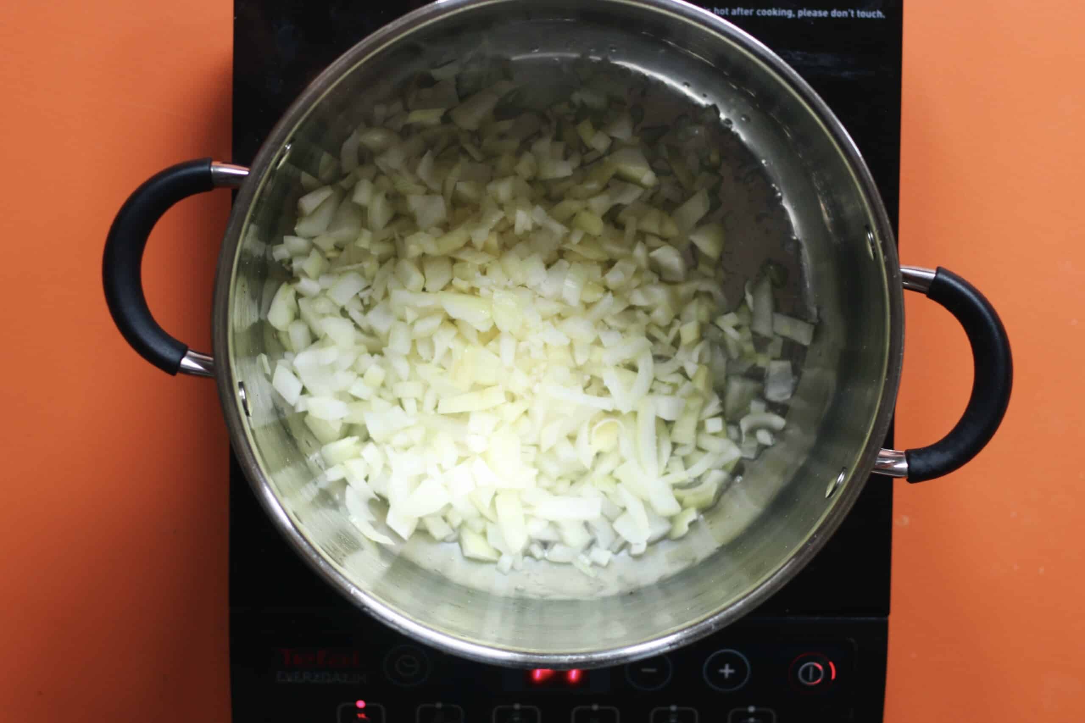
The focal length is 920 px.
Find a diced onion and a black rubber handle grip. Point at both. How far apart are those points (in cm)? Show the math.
Diced onion: pixel (522, 331), depth ≈ 39.9 cm
Black rubber handle grip: pixel (132, 260), depth ≈ 33.4 cm
Offset in the image plane ≈ 14.2 cm
Depth offset = 39.9 − 33.4 = 6.5 cm
Total distance = √(offset in the image plane² + depth offset²) = √(14.2² + 6.5²) = 15.6 cm
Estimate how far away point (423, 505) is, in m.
0.38
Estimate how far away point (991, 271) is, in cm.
42.2
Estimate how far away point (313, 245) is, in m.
0.38
